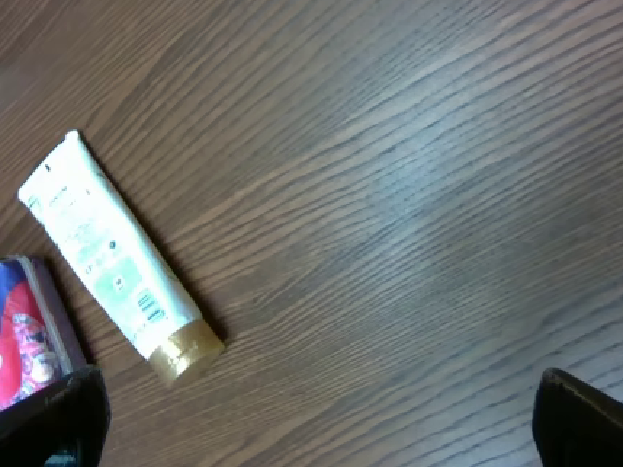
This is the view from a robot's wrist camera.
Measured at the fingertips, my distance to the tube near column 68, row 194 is 0.337 m.
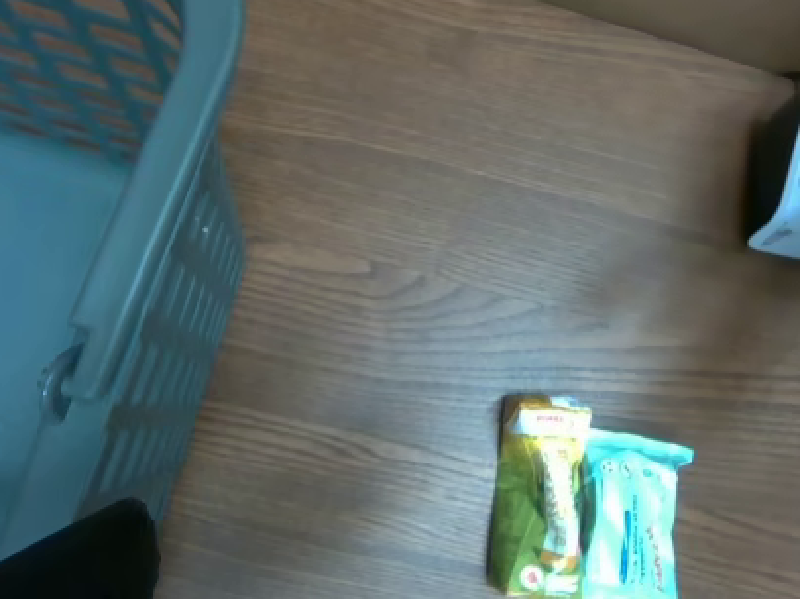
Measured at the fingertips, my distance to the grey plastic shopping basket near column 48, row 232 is 0.447 m.
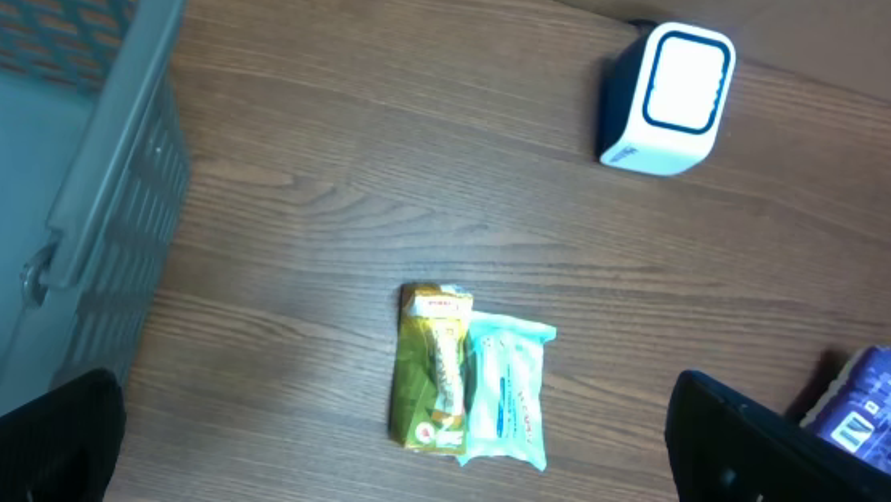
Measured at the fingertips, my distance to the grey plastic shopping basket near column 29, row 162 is 0.444 m.
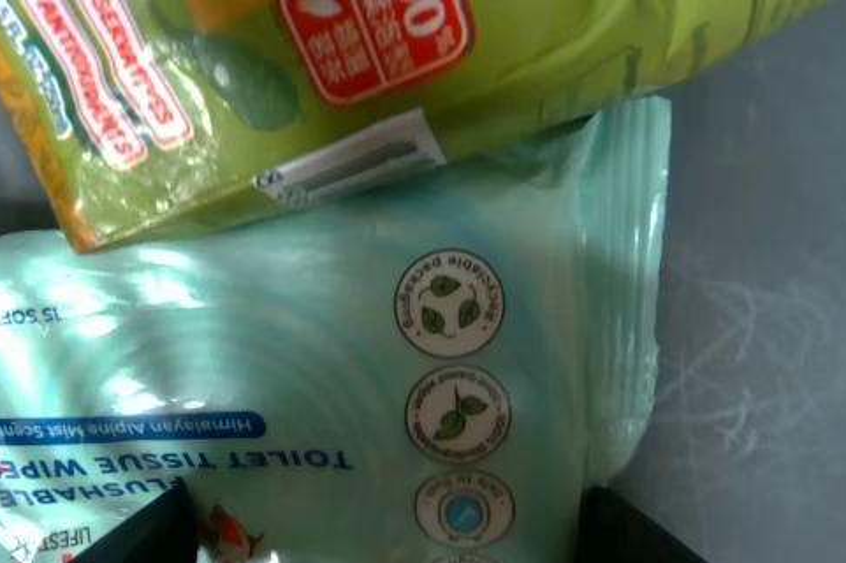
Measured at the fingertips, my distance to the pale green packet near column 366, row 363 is 0.033 m.
